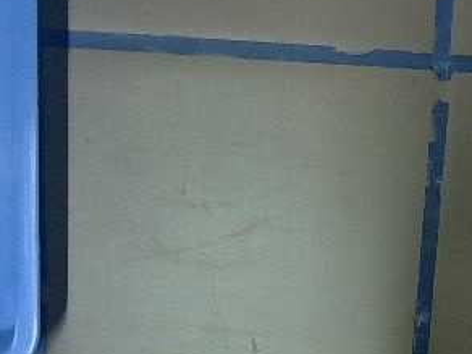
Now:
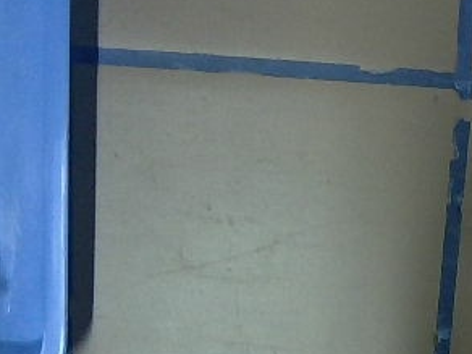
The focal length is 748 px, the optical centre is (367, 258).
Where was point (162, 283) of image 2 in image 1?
[138, 269]
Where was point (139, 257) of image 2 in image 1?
[114, 243]
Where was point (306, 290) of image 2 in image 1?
[283, 275]
